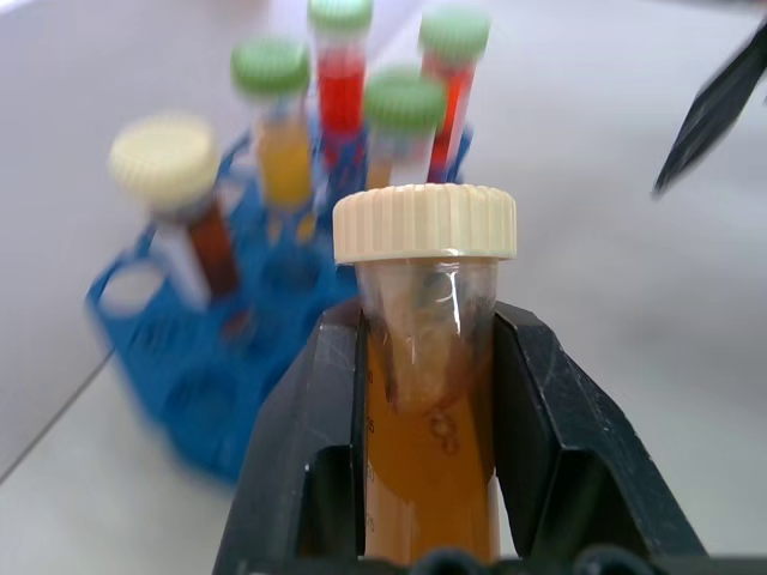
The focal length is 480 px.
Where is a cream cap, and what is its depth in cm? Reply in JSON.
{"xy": [427, 221], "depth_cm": 7.5}
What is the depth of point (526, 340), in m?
0.077
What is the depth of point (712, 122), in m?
0.179
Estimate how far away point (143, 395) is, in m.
0.191
